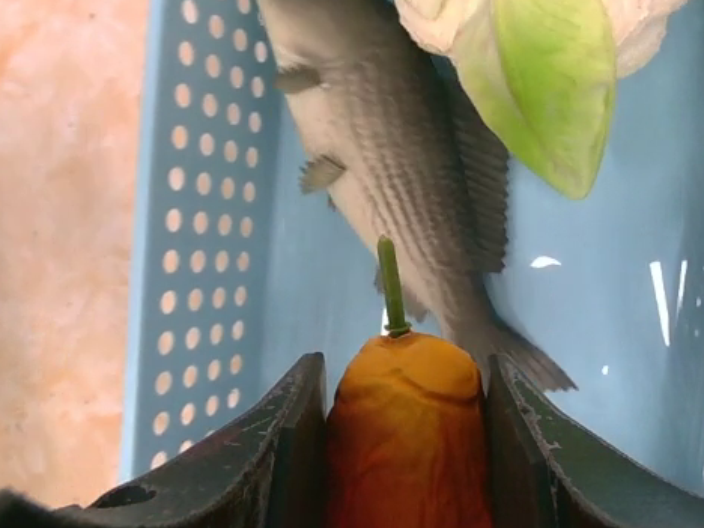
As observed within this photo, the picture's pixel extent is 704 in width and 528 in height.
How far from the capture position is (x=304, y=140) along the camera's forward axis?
0.264 meters

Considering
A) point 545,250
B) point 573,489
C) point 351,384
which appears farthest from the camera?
point 545,250

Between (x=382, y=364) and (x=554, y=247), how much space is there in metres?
0.157

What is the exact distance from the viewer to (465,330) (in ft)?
0.844

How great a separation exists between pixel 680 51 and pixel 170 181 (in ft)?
0.657

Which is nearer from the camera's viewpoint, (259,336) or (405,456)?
(405,456)

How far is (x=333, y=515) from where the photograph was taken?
0.118 meters

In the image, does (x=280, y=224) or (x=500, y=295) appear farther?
(x=280, y=224)

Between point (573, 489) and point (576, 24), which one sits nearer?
point (573, 489)

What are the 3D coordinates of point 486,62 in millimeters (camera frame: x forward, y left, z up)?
(198, -42, 62)

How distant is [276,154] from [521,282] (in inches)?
4.88

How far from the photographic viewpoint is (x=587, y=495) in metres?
0.069

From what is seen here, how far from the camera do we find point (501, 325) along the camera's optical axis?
267 mm

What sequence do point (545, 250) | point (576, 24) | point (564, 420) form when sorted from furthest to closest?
point (545, 250) > point (576, 24) > point (564, 420)

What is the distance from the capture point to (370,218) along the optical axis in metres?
0.255

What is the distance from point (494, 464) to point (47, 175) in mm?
310

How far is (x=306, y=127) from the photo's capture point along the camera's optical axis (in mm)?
259

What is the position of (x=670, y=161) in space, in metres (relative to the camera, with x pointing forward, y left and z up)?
(0.245, -0.126, 0.041)

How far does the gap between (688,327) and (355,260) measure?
14.3 centimetres

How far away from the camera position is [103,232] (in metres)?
0.344

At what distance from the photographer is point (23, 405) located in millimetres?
364

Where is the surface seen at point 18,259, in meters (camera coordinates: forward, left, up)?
(0.363, 0.174, 0.002)

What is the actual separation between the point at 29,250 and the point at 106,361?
7.3 cm
